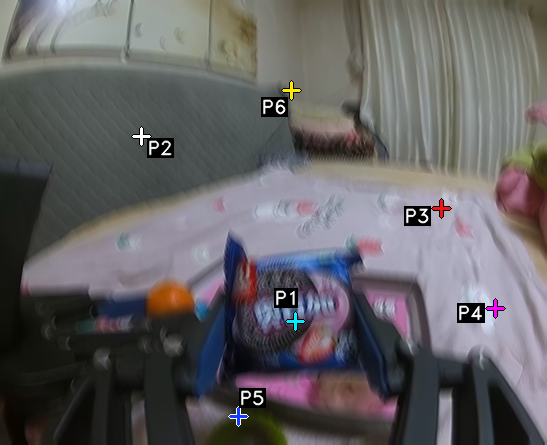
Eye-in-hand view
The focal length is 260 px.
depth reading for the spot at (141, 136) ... 82.2 centimetres
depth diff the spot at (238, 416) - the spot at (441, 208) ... -48.0 centimetres
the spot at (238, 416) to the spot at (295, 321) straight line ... 13.3 centimetres
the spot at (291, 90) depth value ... 241.8 centimetres
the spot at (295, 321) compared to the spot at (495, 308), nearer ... the spot at (295, 321)
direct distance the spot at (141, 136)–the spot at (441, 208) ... 103.4 centimetres
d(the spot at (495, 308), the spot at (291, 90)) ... 263.7 centimetres
